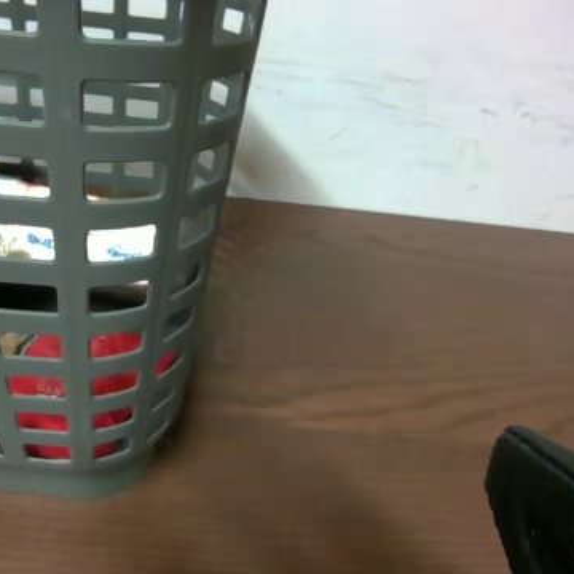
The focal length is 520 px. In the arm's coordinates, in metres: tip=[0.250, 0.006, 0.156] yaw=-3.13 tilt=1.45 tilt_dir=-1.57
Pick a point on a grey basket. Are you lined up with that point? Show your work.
Grey basket: at (107, 78)
Going straight down, the gripper lands: below the image
Offset right in the image ~ -0.032 m
Offset up in the image ~ 0.076 m
Image right, in the arm's axes = (cos(yaw), sin(yaw)) = (cos(-3.13), sin(-3.13)) = (-1.000, -0.012)
Image up, in the arm's axes = (-sin(yaw), cos(yaw)) = (0.012, -1.000)
Move = offset right * image right + offset up * image up = -0.032 * (-1.000, -0.012) + 0.076 * (0.012, -1.000) = (0.033, -0.076) m
Target = tip + move = (0.250, 0.006) + (0.033, -0.076) = (0.283, -0.070) m
Distance to move = sqrt(0.033**2 + (-0.076)**2) = 0.083 m
Lined up (within 0.02 m)? 0.083 >= 0.02, so no
